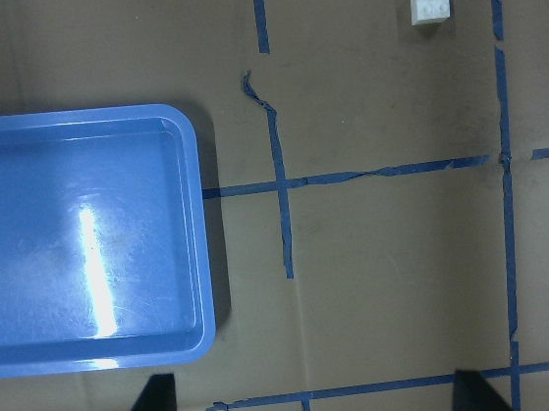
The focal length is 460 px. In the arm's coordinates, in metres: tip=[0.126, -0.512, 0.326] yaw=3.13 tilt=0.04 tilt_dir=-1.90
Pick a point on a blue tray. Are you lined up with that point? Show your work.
Blue tray: at (86, 274)
Spot straight below the gripper: (286, 248)
Offset right in the picture ≈ -0.216 m
Offset up in the picture ≈ -0.022 m
Picture right, in the arm's axes = (cos(yaw), sin(yaw)) = (cos(3.13), sin(3.13)) = (-1.000, 0.012)
Picture up, in the arm's axes = (-sin(yaw), cos(yaw)) = (-0.012, -1.000)
Move = offset right × picture right + offset up × picture up = -0.216 × (-1.000, 0.012) + (-0.022) × (-0.012, -1.000) = (0.216, 0.019) m
New position = tip + move = (0.126, -0.512) + (0.216, 0.019) = (0.342, -0.493) m
Length of the move = √(0.216² + 0.019²) = 0.217 m
Lined up (within 0.02 m)? 0.217 ≥ 0.02, so no
